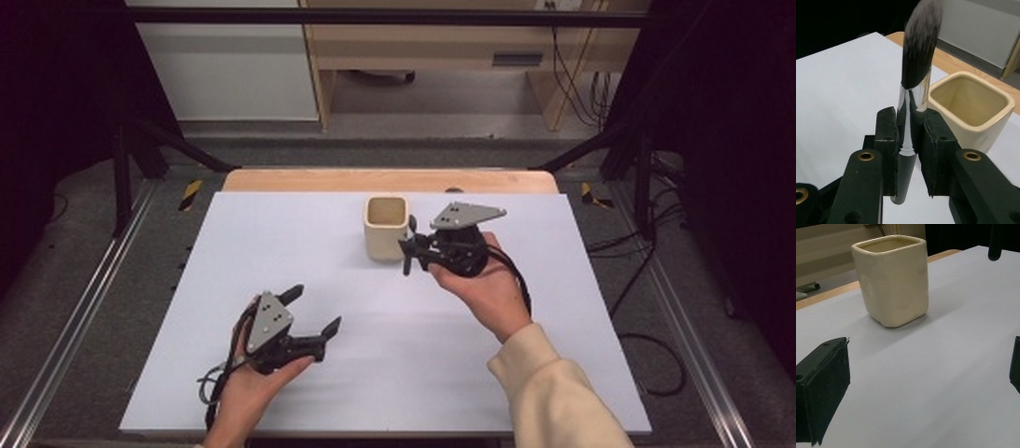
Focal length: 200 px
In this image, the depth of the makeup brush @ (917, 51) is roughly 73 millimeters.
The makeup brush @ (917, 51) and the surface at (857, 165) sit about 44 millimeters from each other.
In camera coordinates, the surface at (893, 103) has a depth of 371 millimeters.
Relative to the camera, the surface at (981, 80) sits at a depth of 254 millimeters.
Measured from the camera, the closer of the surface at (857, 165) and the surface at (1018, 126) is the surface at (857, 165).
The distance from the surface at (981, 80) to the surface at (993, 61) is 1371 millimeters.
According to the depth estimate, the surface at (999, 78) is 1499 millimeters from the camera.
